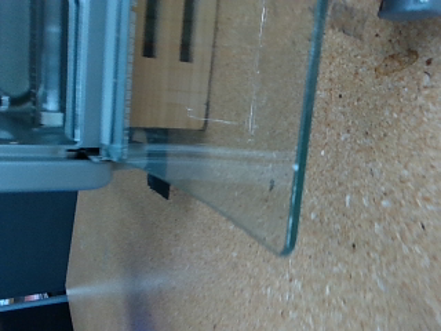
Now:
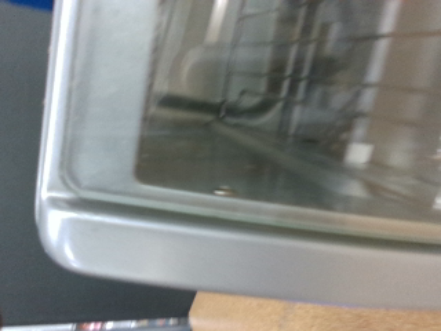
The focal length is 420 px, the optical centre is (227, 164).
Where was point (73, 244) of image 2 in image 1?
out of view
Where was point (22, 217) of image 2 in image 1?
out of view
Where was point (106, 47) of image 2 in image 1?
out of view
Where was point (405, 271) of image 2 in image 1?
out of view
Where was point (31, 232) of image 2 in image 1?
out of view
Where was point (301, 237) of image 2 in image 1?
out of view
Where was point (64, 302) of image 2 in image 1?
out of view
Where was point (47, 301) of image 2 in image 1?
out of view
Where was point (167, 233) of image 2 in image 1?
out of view
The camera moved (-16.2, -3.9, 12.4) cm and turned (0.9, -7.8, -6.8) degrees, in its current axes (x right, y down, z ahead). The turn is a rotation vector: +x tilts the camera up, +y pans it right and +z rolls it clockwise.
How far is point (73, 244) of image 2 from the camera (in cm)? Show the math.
Same point in image 1: out of view, so can't triangulate
Estimated depth ~ 10.8 cm
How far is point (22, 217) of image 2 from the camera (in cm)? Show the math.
Same point in image 1: out of view, so can't triangulate
Estimated depth ~ 55.3 cm
